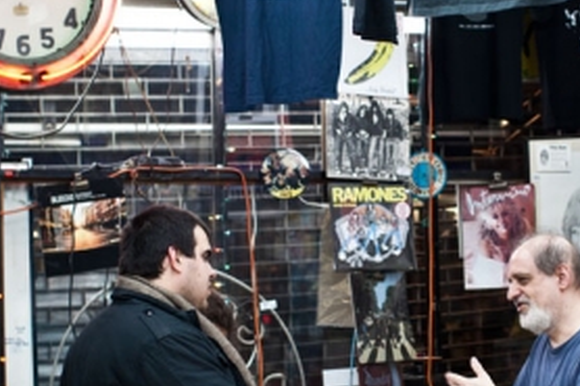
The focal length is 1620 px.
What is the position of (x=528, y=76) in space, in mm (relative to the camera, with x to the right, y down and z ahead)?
(1234, -606, 8321)

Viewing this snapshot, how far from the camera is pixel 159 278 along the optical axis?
4.29 metres

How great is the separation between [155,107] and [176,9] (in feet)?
1.68

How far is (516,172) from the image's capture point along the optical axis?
8459 mm

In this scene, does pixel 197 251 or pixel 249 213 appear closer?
pixel 197 251

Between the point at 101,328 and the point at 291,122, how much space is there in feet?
12.9

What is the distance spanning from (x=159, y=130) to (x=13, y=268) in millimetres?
991

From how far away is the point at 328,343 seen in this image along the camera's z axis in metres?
7.92

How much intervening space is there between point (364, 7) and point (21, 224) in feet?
9.54

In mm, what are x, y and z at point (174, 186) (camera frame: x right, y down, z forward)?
(-550, -29, 7795)

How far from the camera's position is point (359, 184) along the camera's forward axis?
793cm

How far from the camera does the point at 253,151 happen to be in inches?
314

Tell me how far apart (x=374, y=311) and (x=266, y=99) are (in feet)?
4.56

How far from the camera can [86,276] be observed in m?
7.56

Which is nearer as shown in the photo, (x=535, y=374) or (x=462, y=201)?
(x=535, y=374)

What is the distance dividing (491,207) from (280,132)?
3.63 ft

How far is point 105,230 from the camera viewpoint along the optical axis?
7569mm

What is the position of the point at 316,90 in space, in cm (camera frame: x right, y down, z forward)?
(11, -44, 694)

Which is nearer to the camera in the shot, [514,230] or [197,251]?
[197,251]

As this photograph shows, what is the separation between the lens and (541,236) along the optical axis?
4.67 metres

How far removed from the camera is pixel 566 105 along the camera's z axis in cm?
794
